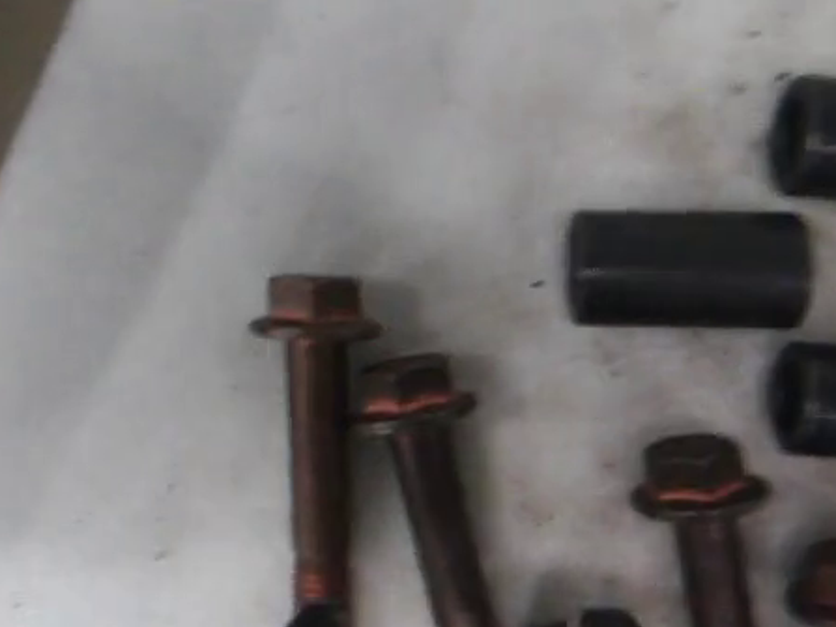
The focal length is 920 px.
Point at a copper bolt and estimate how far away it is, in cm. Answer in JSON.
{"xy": [317, 311], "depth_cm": 13.6}
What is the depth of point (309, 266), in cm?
15.1
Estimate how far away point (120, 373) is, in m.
0.153
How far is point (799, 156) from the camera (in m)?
0.136
